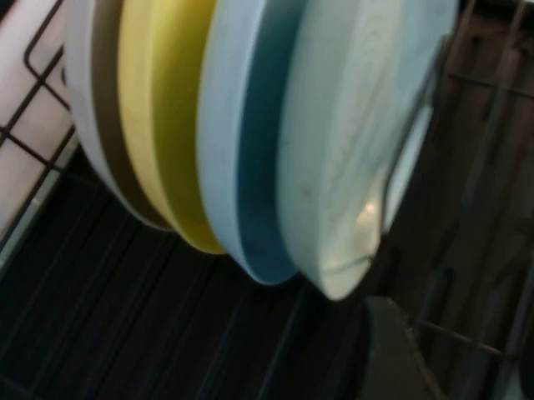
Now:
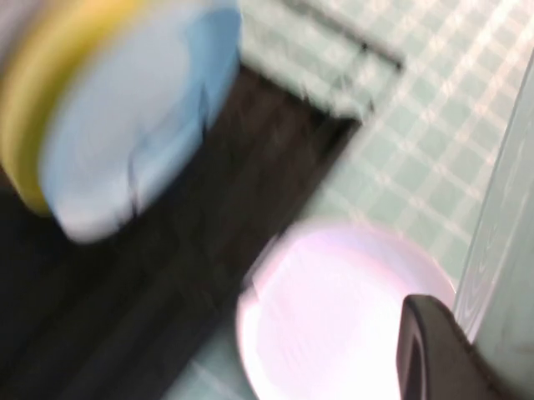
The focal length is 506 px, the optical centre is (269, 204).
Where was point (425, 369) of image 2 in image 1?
on the gripper
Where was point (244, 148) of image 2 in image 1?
[453, 112]
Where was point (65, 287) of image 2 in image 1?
[284, 341]
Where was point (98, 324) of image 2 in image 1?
[337, 383]
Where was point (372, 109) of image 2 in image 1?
out of view
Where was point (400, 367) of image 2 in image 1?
on the gripper
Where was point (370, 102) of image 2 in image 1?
out of view
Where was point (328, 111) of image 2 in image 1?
out of view
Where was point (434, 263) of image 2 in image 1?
out of view
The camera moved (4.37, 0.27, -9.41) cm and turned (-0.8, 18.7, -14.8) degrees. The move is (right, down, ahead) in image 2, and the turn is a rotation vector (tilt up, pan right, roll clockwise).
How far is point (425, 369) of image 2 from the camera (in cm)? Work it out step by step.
Same point in image 1: it moves with the camera, so can't triangulate
Estimated depth ≈ 8.2 cm
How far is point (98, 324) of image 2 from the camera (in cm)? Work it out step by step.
Same point in image 1: (337, 383)
Lens distortion: small
Corrected for the turn = (337, 383) rotated by (0.8, -18.7, 14.8) degrees = (124, 369)
Disparity in y = 369 − 324 = 45 px
Pixels from centre = 369 − 204 = 165 px
Depth = (focal length × move down − pixels from centre × move ahead) / disparity = (506 × 0.27 − 165 × (-9.41)) / 45 = (136.62 − (-1552.65)) / 45 = 1689.27 / 45 = 37.5 cm
